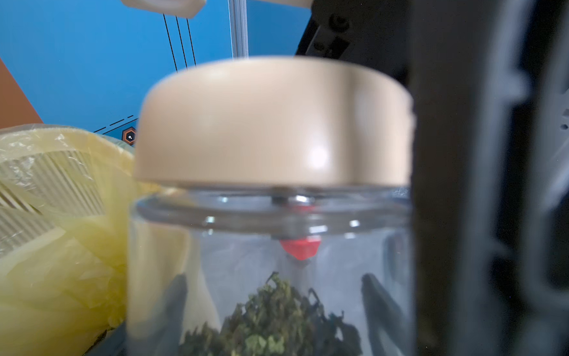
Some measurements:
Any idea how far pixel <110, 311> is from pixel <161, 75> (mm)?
509 millimeters

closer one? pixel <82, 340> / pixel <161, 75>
pixel <82, 340>

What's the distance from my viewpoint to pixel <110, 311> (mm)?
299 millimeters

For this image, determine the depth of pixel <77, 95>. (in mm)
414 millimeters

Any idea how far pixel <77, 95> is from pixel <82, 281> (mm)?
359 millimeters

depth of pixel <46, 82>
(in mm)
368 millimeters

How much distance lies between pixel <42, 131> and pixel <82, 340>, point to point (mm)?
261 millimeters

